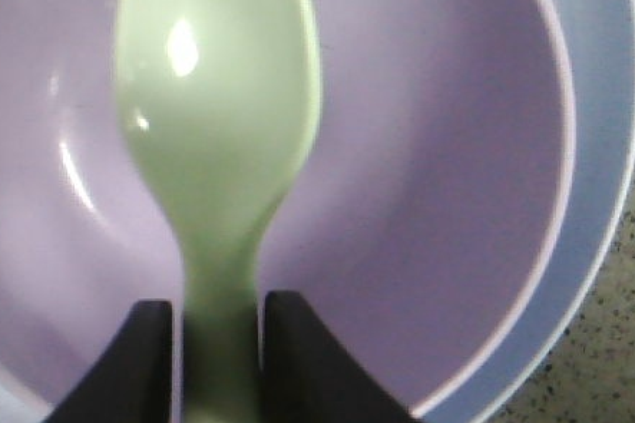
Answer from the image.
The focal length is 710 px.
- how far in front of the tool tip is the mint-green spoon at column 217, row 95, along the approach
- 1.4 cm
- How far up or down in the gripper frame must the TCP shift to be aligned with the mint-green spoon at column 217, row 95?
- up 3.9 cm
